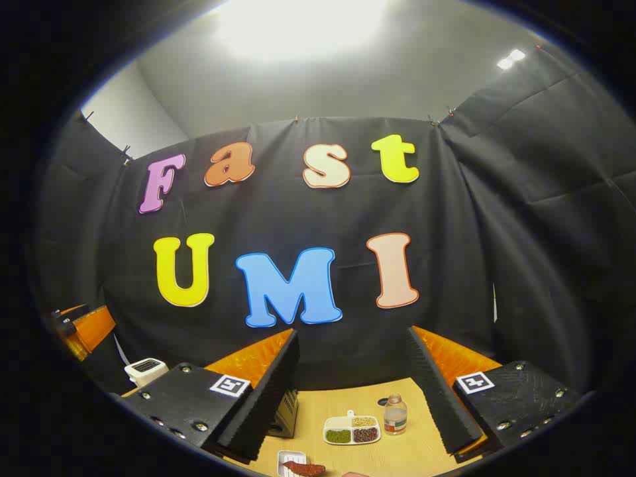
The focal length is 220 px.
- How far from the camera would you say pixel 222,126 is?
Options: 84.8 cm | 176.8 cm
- 176.8 cm
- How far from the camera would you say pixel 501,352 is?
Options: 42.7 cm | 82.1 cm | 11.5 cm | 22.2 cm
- 42.7 cm
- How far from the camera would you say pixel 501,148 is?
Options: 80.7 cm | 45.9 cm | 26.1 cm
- 45.9 cm
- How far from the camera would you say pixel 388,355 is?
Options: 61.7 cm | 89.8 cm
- 61.7 cm
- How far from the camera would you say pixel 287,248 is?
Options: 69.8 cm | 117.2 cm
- 69.8 cm
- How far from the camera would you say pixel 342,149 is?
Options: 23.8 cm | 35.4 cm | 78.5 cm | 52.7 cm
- 78.5 cm
